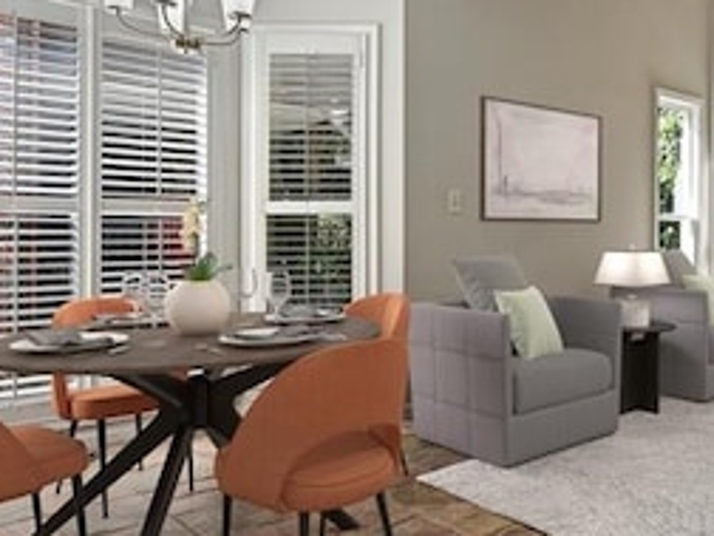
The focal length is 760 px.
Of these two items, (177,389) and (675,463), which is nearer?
(177,389)

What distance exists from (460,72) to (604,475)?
2829 millimetres

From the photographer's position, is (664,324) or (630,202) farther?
(630,202)

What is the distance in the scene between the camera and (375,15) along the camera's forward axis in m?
4.75

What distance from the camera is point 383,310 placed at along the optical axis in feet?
10.3

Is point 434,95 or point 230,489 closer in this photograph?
point 230,489

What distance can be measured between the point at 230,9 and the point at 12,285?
6.46ft

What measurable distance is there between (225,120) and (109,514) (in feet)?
8.00

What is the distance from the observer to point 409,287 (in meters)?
4.79

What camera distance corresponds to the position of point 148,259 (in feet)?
15.2

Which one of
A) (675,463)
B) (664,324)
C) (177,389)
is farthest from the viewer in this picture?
(664,324)

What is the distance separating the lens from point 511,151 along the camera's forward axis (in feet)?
17.1

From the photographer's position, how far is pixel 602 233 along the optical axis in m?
5.83

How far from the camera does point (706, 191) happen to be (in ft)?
21.1

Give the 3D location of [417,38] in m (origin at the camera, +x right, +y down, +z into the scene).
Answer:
(0.42, -1.46, 4.75)

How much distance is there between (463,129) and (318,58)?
3.34 feet

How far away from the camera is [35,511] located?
10.2 feet

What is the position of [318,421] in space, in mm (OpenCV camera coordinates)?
(-78, 411, 2149)

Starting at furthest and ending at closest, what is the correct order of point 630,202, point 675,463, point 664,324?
point 630,202
point 664,324
point 675,463

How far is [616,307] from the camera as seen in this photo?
3.90m

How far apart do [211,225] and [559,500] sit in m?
2.73

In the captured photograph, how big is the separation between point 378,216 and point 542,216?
4.40ft

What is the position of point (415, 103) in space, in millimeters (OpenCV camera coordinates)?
(399, -1041, 4761)
